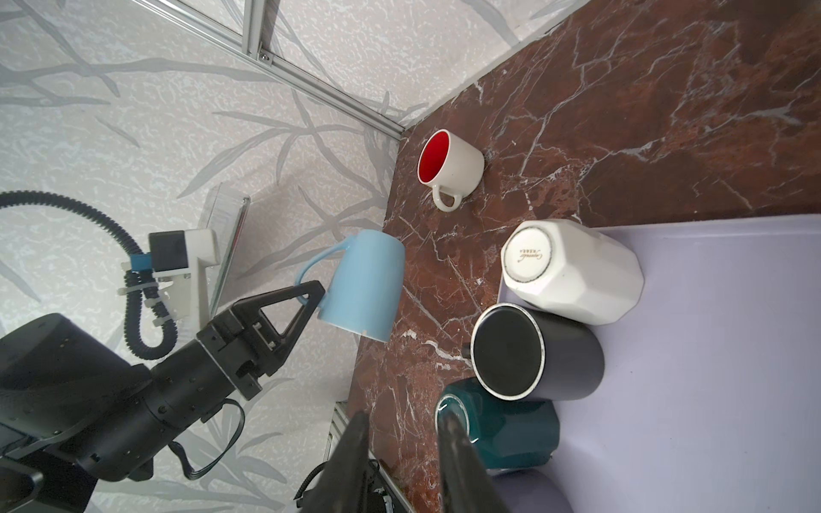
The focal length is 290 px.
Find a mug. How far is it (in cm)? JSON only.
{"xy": [364, 284], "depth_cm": 29.6}
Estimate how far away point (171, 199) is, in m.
0.60
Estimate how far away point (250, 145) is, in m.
0.67
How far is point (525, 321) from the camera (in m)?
0.25
